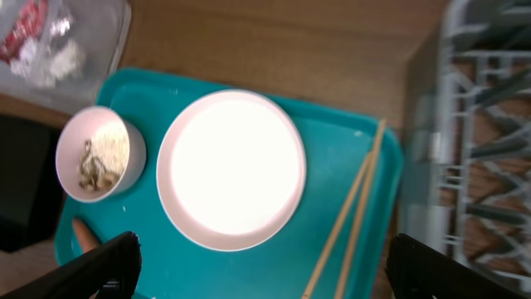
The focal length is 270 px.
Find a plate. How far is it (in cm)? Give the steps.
Location: (231, 161)
Edges: (231, 90), (231, 250)
Size in pixels = 250 − 90 = 160 px
True size ≈ 18.8 cm
Depth = focal length × true size / size in pixels = 270 × 18.8 / 160 = 31.7 cm
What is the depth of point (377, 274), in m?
0.276
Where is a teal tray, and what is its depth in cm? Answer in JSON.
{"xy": [188, 271], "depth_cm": 33.3}
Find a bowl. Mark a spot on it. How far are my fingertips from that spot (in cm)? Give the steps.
Where the fingertips would meet: at (262, 247), depth ≈ 9.5 cm
Bowl: at (94, 116), depth ≈ 36.3 cm
Ahead = object depth − fingertip depth = 36.3 − 9.5 = 26.8 cm
Right of the fingertips ≈ -22.8 cm
Down from the fingertips ≈ -7.8 cm
Distance = √(ahead² + right² + down²) = √(26.8² + (-22.8)² + (-7.8)²) = 36.0 cm
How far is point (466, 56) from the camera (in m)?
0.265
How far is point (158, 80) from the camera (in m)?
0.372
